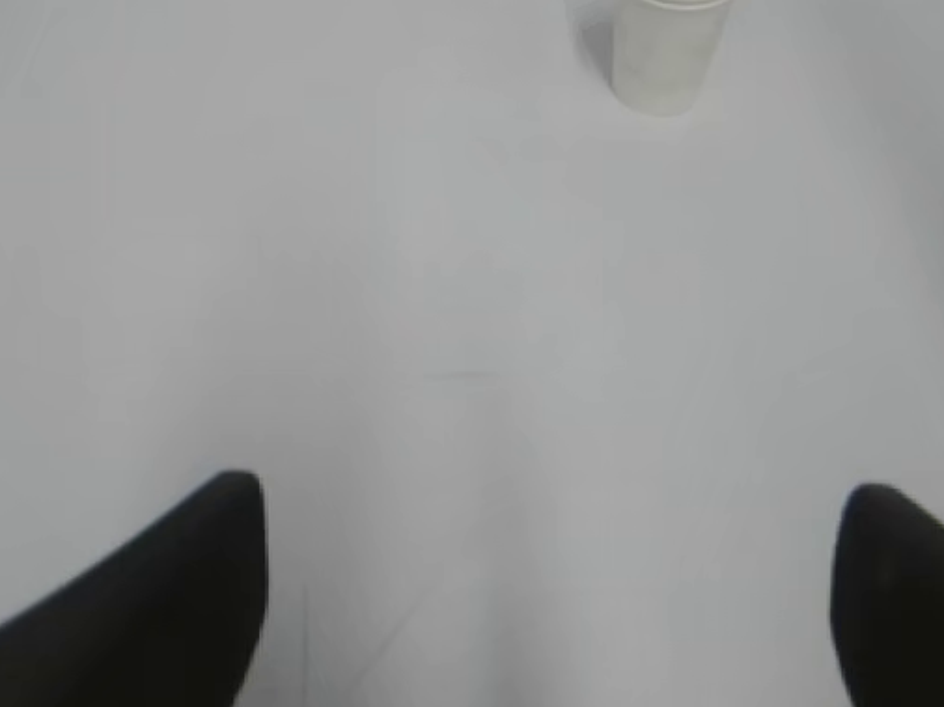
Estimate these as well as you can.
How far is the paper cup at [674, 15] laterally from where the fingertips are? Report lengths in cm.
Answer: Right by 6.1 centimetres.
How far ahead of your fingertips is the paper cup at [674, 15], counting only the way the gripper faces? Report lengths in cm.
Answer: About 37.5 centimetres.
